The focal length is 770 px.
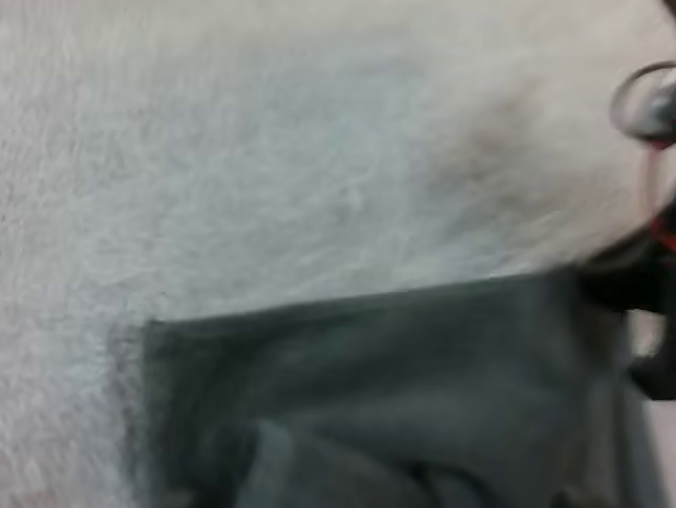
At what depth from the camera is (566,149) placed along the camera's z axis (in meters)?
0.503

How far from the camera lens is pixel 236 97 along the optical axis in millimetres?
386

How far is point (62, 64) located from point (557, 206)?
11.43 inches

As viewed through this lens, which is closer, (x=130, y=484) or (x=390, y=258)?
(x=130, y=484)

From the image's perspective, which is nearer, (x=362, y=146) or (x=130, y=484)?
(x=130, y=484)

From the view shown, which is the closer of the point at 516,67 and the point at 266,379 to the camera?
the point at 266,379

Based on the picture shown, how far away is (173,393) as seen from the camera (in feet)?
1.013

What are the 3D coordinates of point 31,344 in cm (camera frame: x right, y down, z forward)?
(-11.3, 3.4, 28.7)

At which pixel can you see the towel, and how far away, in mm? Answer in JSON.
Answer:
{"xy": [403, 410], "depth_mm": 333}

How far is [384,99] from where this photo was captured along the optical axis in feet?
1.438

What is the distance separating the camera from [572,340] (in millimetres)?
415

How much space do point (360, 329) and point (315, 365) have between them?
38 mm

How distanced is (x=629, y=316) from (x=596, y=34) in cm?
23.8

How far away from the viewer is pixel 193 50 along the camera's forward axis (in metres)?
0.386

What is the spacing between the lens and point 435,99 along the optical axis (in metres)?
0.460

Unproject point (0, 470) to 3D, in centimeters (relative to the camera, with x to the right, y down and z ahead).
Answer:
(-11.5, 7.4, 26.3)

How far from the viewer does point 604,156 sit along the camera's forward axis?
0.521 metres

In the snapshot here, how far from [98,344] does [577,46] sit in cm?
41.4
